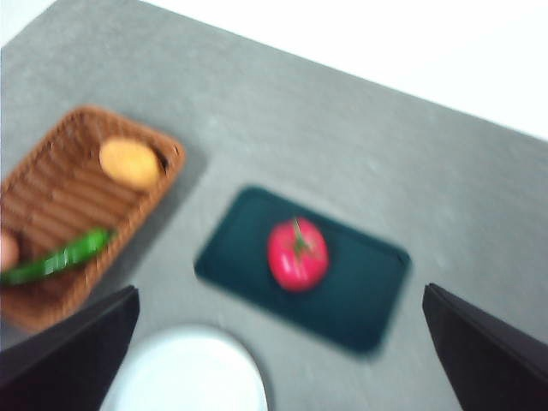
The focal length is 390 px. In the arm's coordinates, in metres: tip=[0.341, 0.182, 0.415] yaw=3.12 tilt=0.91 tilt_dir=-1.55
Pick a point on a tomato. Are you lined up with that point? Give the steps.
Tomato: at (297, 253)
Where the gripper would land, going straight down: (294, 398)
Error right in the picture ≈ 0.005 m
Error up in the picture ≈ 0.148 m
Picture right, in the arm's axes = (cos(yaw), sin(yaw)) = (cos(3.12), sin(3.12)) = (-1.000, 0.022)
Picture up, in the arm's axes = (-sin(yaw), cos(yaw)) = (-0.022, -1.000)
Move = error right * picture right + error up * picture up = 0.005 * (-1.000, 0.022) + 0.148 * (-0.022, -1.000) = (-0.008, -0.148) m
Target = tip + move = (0.341, 0.182) + (-0.008, -0.148) = (0.333, 0.034) m
Length of the move = sqrt((-0.008)^2 + (-0.148)^2) = 0.148 m
Lined up (within 0.02 m)? 0.148 >= 0.02, so no
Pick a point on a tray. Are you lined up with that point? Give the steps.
Tray: at (368, 295)
Where the gripper would land, going straight down: (294, 398)
Error right in the picture ≈ 0.097 m
Error up in the picture ≈ 0.121 m
Picture right, in the arm's axes = (cos(yaw), sin(yaw)) = (cos(3.12), sin(3.12)) = (-1.000, 0.022)
Picture up, in the arm's axes = (-sin(yaw), cos(yaw)) = (-0.022, -1.000)
Move = error right * picture right + error up * picture up = 0.097 * (-1.000, 0.022) + 0.121 * (-0.022, -1.000) = (-0.100, -0.119) m
Target = tip + move = (0.341, 0.182) + (-0.100, -0.119) = (0.241, 0.063) m
Length of the move = sqrt((-0.100)^2 + (-0.119)^2) = 0.155 m
Lined up (within 0.02 m)? 0.155 >= 0.02, so no
